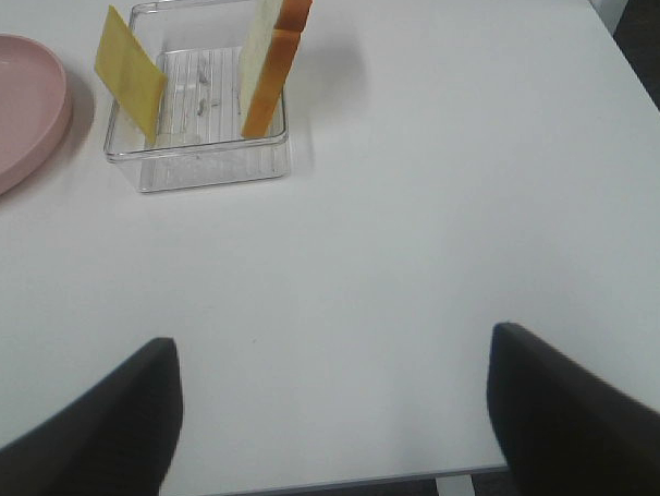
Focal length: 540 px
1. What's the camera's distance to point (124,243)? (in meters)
0.403 meters
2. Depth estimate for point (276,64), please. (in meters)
0.386 meters
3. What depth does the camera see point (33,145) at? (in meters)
0.426 meters
